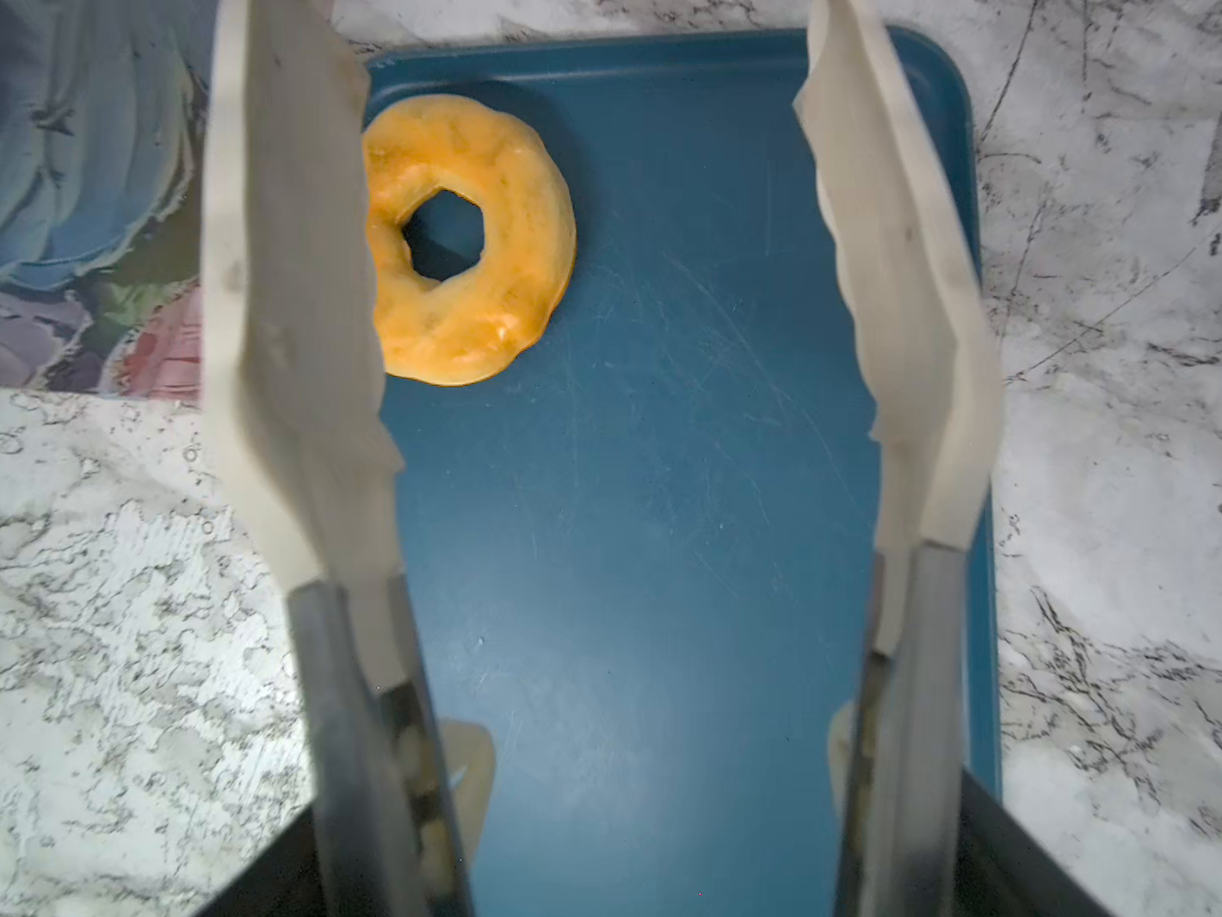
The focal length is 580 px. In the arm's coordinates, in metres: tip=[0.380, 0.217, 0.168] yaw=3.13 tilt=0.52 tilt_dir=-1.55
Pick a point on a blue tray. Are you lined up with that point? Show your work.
Blue tray: at (640, 491)
Where the gripper would land: (659, 558)
Offset right in the picture ≈ -0.008 m
Offset up in the picture ≈ 0.026 m
Picture right, in the arm's axes = (cos(yaw), sin(yaw)) = (cos(3.13), sin(3.13)) = (-1.000, 0.012)
Picture up, in the arm's axes = (-sin(yaw), cos(yaw)) = (-0.012, -1.000)
Move = offset right × picture right + offset up × picture up = -0.008 × (-1.000, 0.012) + 0.026 × (-0.012, -1.000) = (0.008, -0.026) m
New position = tip + move = (0.380, 0.217) + (0.008, -0.026) = (0.388, 0.191) m
Length of the move = √(0.008² + (-0.026)²) = 0.027 m
Lined up (within 0.02 m)? 0.027 ≥ 0.02, so no
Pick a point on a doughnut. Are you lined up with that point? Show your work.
Doughnut: at (439, 143)
Where the gripper would land: (659, 558)
Offset right in the picture ≈ -0.082 m
Offset up in the picture ≈ 0.152 m
Picture right, in the arm's axes = (cos(yaw), sin(yaw)) = (cos(3.13), sin(3.13)) = (-1.000, 0.012)
Picture up, in the arm's axes = (-sin(yaw), cos(yaw)) = (-0.012, -1.000)
Move = offset right × picture right + offset up × picture up = -0.082 × (-1.000, 0.012) + 0.152 × (-0.012, -1.000) = (0.080, -0.153) m
New position = tip + move = (0.380, 0.217) + (0.080, -0.153) = (0.460, 0.064) m
Length of the move = √(0.080² + (-0.153)²) = 0.173 m
Lined up (within 0.02 m)? 0.173 ≥ 0.02, so no
